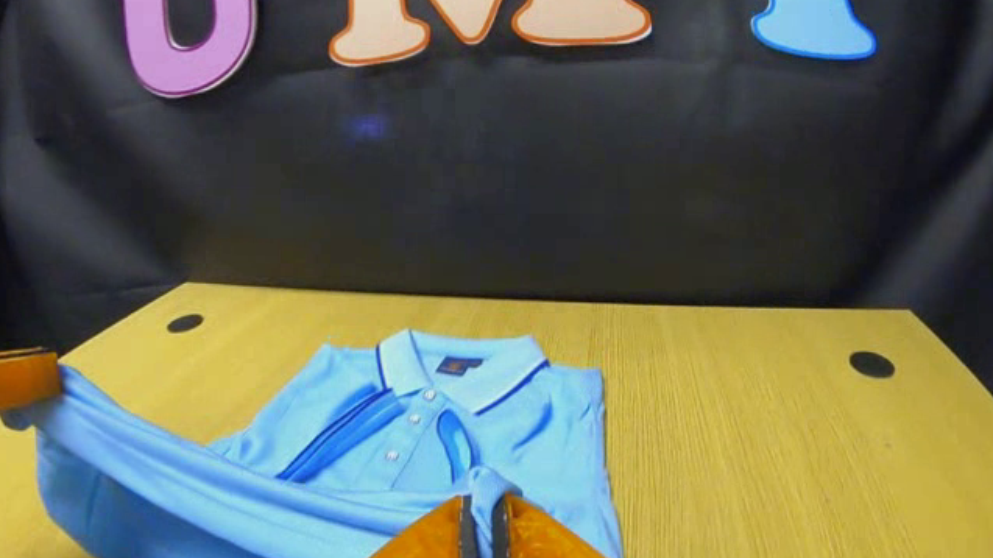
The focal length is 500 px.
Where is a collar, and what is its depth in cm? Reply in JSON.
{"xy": [413, 351], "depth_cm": 47.6}
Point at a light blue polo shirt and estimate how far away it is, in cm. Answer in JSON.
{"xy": [435, 418], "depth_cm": 38.3}
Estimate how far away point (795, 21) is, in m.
0.395
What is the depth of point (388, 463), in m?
0.336
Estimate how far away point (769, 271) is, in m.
0.518
